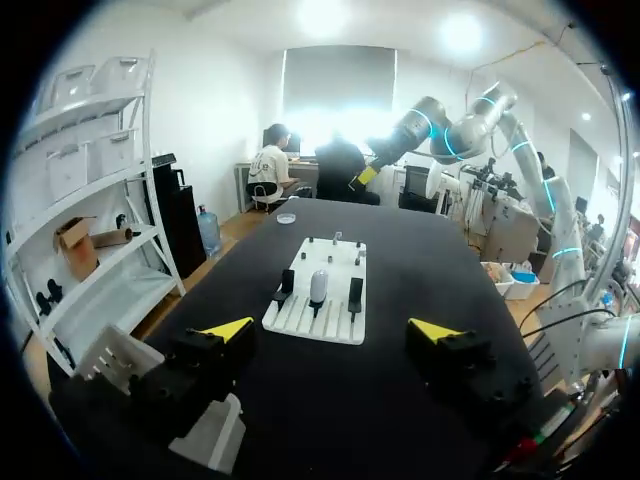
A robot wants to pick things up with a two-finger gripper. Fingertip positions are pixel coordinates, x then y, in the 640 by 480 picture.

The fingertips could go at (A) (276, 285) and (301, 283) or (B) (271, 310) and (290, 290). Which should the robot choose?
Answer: A

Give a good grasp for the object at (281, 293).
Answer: [[267, 290], [301, 298]]

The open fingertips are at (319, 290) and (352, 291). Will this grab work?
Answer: No

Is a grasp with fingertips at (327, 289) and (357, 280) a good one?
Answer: No

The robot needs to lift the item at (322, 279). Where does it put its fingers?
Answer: [[304, 291], [332, 296]]

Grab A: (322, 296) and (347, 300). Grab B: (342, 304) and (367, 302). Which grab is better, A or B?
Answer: B

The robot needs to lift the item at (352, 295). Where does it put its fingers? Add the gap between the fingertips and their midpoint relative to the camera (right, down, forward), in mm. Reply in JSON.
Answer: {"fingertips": [[342, 304], [366, 306]], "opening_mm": 40, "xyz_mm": [41, 101, 337]}

